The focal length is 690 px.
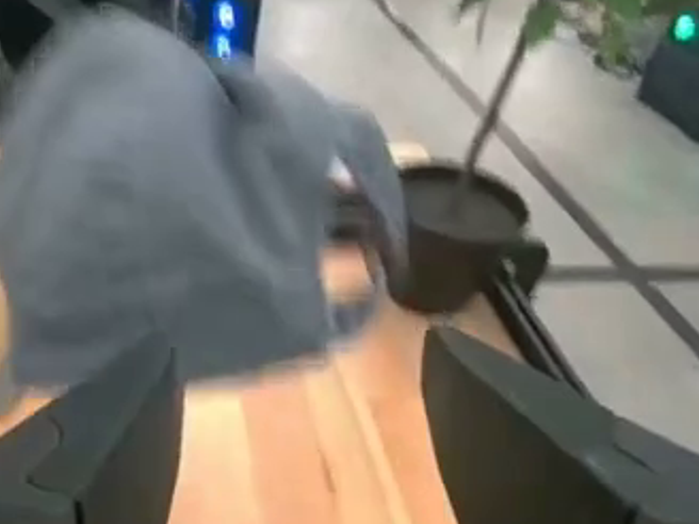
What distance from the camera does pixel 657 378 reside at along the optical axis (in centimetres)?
196.0

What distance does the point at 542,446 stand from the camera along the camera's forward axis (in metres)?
0.075

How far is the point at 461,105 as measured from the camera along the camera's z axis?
312.7 cm

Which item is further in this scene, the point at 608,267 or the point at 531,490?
the point at 608,267

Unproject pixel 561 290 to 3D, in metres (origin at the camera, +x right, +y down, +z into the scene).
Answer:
(0.620, 0.085, 2.199)

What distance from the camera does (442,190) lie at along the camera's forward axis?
62.2 centimetres

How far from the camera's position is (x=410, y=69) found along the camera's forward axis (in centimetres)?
338.7

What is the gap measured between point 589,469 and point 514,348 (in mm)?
560

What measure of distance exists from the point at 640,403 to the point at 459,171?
1.444m

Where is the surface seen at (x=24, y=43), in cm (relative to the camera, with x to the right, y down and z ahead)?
(-13.1, -8.8, 25.9)

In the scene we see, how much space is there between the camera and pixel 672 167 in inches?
119.42

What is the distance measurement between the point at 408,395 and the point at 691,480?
1.590 feet

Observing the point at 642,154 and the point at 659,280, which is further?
the point at 642,154

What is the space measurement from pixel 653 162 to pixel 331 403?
285.4cm

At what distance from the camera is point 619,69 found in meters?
3.950

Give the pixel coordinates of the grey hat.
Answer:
(154, 209)

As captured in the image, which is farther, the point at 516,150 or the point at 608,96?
the point at 608,96

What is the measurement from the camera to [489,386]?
0.086m
